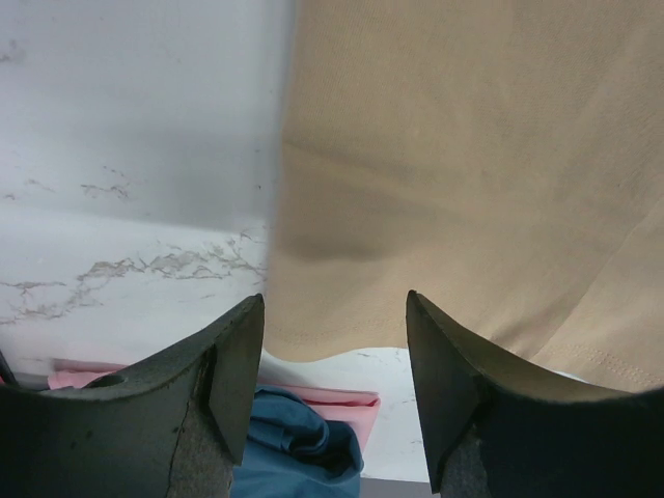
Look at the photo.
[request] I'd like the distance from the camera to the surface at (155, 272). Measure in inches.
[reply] 7.6in
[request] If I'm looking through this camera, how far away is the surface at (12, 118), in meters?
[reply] 0.141m
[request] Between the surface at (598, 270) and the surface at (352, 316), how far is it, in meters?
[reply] 0.117m
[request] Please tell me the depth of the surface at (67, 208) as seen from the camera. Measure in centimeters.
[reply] 16.8cm
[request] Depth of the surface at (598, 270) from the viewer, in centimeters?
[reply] 18.4cm
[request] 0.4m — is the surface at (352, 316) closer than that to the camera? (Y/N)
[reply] Y
